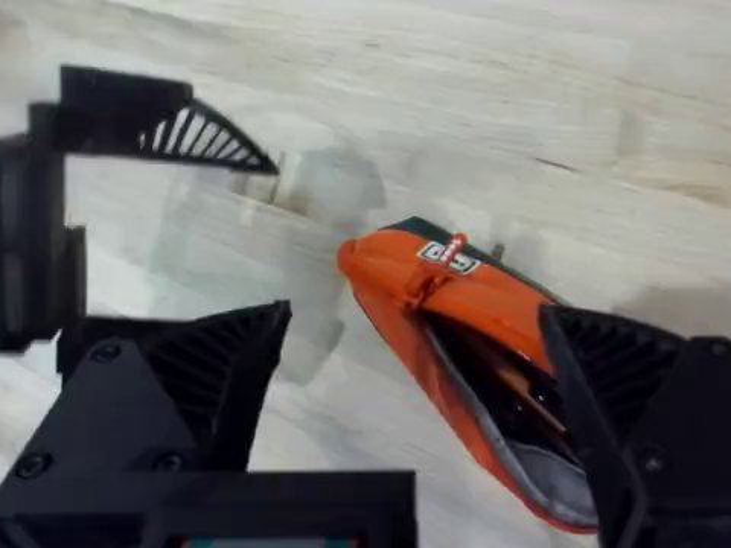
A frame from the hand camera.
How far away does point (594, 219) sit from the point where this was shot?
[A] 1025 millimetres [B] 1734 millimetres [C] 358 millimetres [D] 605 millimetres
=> [C]
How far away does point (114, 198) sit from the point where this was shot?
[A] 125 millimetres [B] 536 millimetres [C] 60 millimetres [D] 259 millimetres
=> [B]
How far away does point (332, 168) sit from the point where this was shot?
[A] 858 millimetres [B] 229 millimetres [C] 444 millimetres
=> [C]
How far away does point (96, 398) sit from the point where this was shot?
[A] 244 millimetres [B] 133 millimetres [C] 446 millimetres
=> [B]
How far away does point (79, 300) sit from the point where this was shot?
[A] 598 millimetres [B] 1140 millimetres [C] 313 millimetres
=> [C]
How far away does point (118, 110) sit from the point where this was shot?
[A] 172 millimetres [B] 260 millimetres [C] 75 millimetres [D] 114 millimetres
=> [B]
